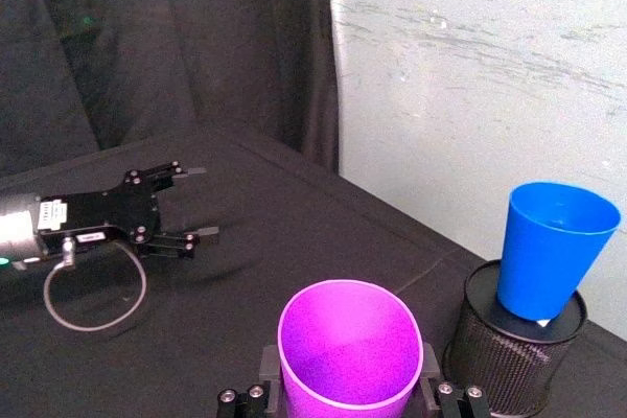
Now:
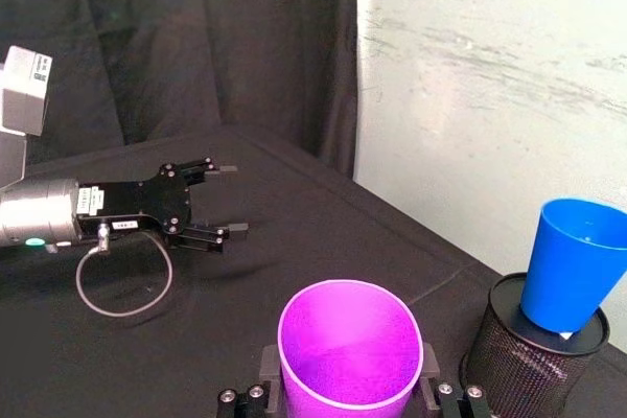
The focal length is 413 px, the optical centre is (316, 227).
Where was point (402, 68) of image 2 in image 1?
[379, 52]
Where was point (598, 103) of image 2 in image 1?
[575, 77]
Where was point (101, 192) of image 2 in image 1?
[64, 205]
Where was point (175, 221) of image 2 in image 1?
[141, 229]
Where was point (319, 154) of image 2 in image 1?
[300, 145]
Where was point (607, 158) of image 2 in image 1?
[588, 132]
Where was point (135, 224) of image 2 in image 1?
[101, 235]
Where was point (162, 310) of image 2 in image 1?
[139, 320]
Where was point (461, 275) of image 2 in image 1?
[443, 263]
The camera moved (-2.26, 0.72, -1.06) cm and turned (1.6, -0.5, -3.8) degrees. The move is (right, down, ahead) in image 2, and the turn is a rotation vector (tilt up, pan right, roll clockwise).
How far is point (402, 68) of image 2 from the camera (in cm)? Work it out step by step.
In image 1: (379, 52)
Lens distortion: small
Corrected for the turn = (379, 52) rotated by (-1.6, 0.5, 3.8) degrees = (393, 70)
Parallax in x = 393 − 402 = -9 px, too small to triangulate
Depth by eye ≈ 87.8 cm
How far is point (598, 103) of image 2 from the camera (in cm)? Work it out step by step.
In image 1: (575, 77)
Lens distortion: small
Corrected for the turn = (575, 77) rotated by (-1.6, 0.5, 3.8) degrees = (587, 107)
Parallax in x = 587 − 598 = -11 px
Pixels from centre = 587 − 316 = 271 px
Depth = (focal length × move right − pixels from centre × move ahead) / parallax = (413 × (-2.26) − 271 × (-1.06)) / (-11) = (-933.38 − (-287.26)) / (-11) = -646.12 / (-11) = 58.7 cm
